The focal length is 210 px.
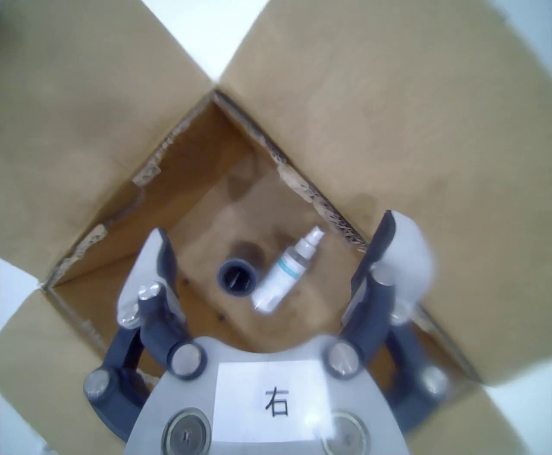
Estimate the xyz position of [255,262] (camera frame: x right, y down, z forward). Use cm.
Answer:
(-2.4, 6.2, 31.1)

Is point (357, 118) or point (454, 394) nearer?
point (357, 118)

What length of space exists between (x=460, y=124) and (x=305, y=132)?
0.258 ft

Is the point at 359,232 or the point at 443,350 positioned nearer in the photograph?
the point at 359,232

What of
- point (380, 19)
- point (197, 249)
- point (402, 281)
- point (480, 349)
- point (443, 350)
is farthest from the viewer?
point (197, 249)

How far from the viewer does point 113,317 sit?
8.09 inches

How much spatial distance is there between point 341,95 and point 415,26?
0.044 m

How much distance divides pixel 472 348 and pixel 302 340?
0.233 meters

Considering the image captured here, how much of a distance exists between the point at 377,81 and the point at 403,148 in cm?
3.7

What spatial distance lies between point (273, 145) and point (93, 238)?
16.7 cm

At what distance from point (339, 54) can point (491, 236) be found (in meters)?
0.128

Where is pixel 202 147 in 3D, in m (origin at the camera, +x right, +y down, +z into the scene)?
(-0.061, -0.066, 0.185)

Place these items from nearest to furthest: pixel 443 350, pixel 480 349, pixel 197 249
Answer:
pixel 480 349 → pixel 443 350 → pixel 197 249

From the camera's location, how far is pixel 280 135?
129 millimetres

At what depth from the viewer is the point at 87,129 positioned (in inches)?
5.13

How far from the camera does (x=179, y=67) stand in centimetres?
12.7

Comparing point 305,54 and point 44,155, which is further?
point 44,155

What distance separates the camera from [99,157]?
5.50 inches

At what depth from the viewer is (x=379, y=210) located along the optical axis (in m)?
0.123

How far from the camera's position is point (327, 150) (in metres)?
0.123

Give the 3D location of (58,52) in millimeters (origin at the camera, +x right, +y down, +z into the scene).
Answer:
(-126, -100, 108)

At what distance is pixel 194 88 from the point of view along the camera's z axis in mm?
134

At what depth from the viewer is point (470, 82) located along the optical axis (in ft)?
0.289
